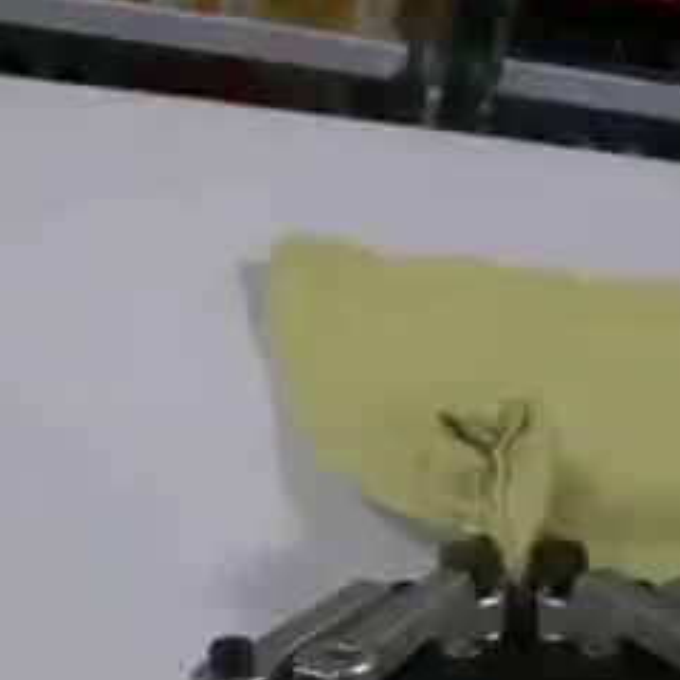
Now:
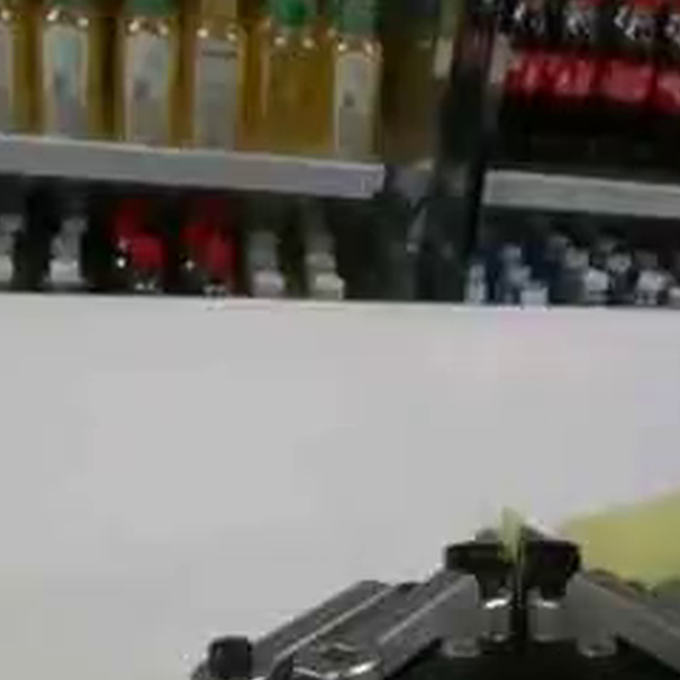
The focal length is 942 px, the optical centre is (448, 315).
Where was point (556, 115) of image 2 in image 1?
[583, 6]
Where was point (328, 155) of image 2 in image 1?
[351, 31]
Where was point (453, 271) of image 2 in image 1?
hidden
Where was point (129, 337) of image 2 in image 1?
[101, 115]
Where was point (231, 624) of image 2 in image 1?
[139, 317]
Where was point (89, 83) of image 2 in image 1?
out of view
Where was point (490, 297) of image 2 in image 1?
hidden
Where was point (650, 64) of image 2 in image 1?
out of view
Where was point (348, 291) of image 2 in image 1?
hidden
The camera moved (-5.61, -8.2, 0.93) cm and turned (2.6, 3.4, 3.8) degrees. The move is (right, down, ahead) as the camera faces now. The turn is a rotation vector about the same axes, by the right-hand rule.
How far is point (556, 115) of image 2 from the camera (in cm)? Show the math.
Match in image 1: (583, 6)
Lens distortion: small
Corrected for the turn = (583, 6) rotated by (-2.6, -3.4, -3.8) degrees = (506, 48)
Disparity in y = 48 - 115 = -67 px
Pixels from centre = 48 - 315 = -267 px
Depth = (focal length * move down - pixels from centre * move ahead) / disparity = (942 * (-8.2) - (-267) * 0.93) / (-67) = (-7724.4 - (-248.31)) / (-67) = -7476.09 / (-67) = 111.6 cm
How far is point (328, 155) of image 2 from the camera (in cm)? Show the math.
Match in image 1: (351, 31)
Lens distortion: small
Corrected for the turn = (351, 31) rotated by (-2.6, -3.4, -3.8) degrees = (278, 84)
Disparity in y = 84 - 155 = -71 px
Pixels from centre = 84 - 315 = -231 px
Depth = (focal length * move down - pixels from centre * move ahead) / disparity = (942 * (-8.2) - (-231) * 0.93) / (-71) = (-7724.4 - (-214.83)) / (-71) = -7509.57 / (-71) = 105.8 cm
